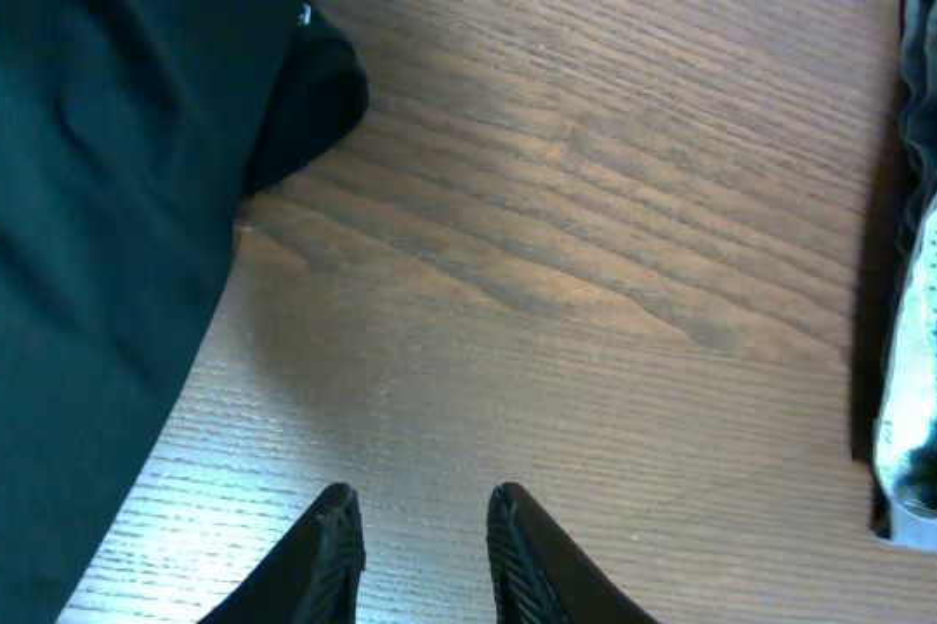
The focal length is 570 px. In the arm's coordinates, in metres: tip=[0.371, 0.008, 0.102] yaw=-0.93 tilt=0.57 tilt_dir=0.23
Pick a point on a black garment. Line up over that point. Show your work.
Black garment: pixel (68, 113)
Going straight down, the gripper lands at: (345, 424)
Error right in the image ≈ -0.084 m
Error up in the image ≈ 0.094 m
Image right, in the arm's axes = (cos(yaw), sin(yaw)) = (cos(-0.93), sin(-0.93)) = (0.598, -0.802)
Image up, in the arm's axes = (-sin(yaw), cos(yaw)) = (0.802, 0.598)
Move = error right × image right + error up × image up = -0.084 × (0.598, -0.802) + 0.094 × (0.802, 0.598) = (0.025, 0.124) m
Goal = tip + move = (0.371, 0.008) + (0.025, 0.124) = (0.396, 0.132) m
Distance to move = √(0.025² + 0.124²) = 0.126 m
Lined up before the move (within 0.02 m)? 0.126 ≥ 0.02, so no
